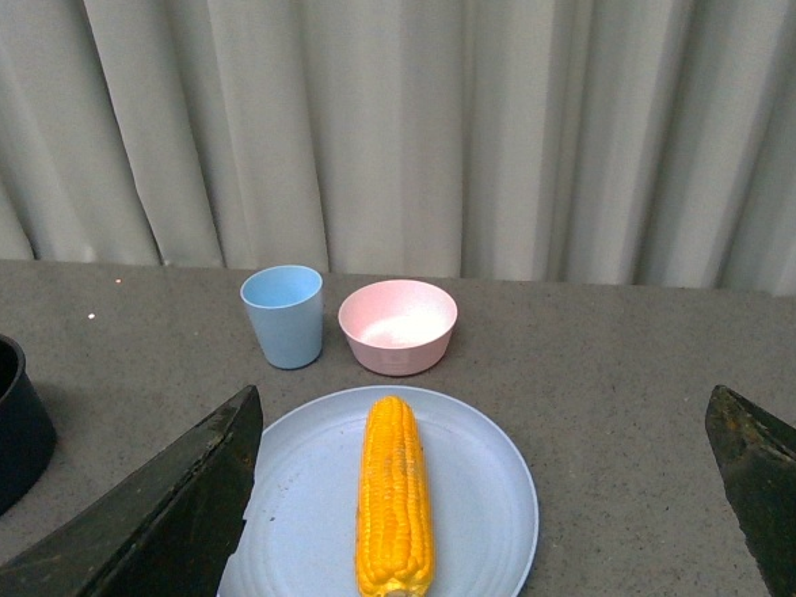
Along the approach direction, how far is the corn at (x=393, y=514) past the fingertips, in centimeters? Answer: 14.3 cm
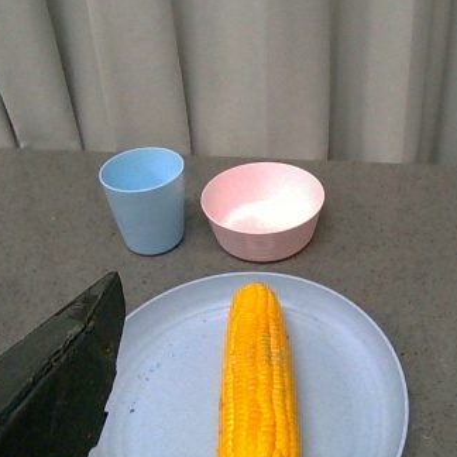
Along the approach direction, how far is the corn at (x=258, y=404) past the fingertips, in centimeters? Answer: 14.6 cm
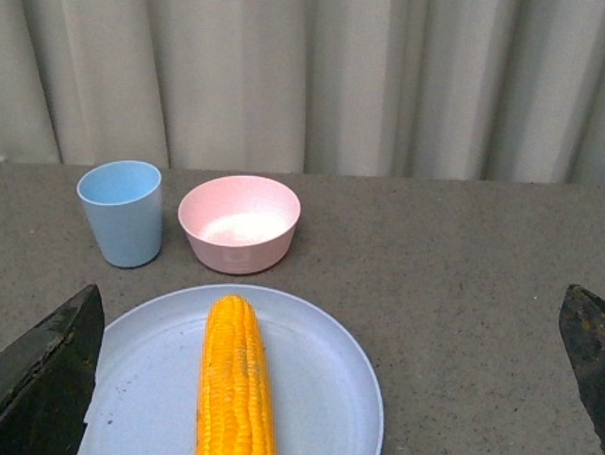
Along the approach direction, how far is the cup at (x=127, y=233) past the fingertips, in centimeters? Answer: 34.4 cm
